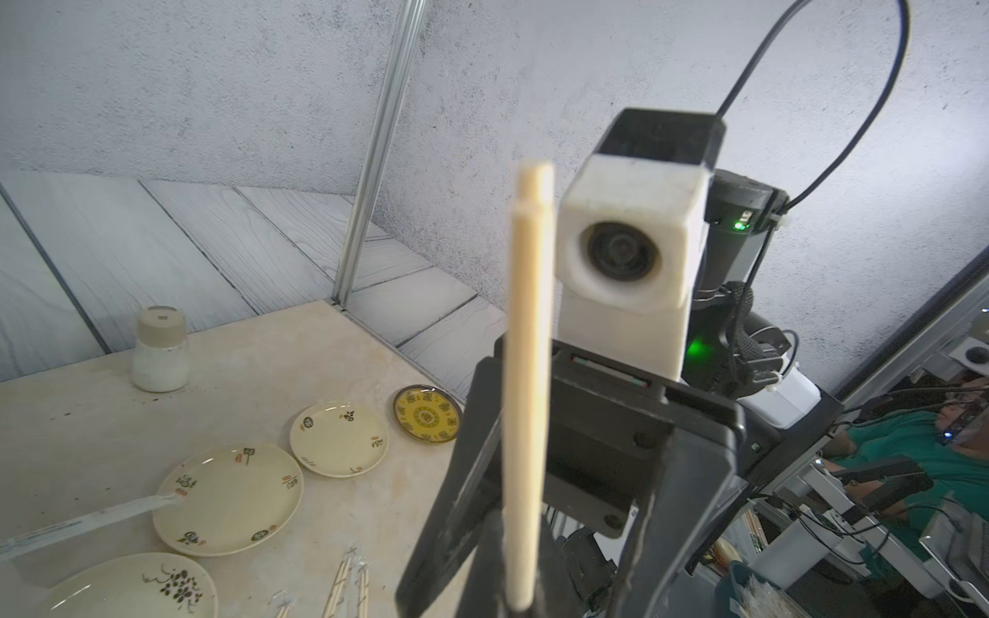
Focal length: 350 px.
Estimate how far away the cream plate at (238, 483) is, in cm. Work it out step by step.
True size ≈ 14.1 cm
Opposite edges: (206, 451), (249, 547)
Apparent size = √((249 − 206)² + (547 − 451)²) = 105 px
Distance = focal length × true size ÷ apparent size = 350 × 14.1 ÷ 105 = 47.0 cm
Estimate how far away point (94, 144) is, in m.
0.416
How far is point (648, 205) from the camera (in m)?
0.075
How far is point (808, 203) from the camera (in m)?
0.551
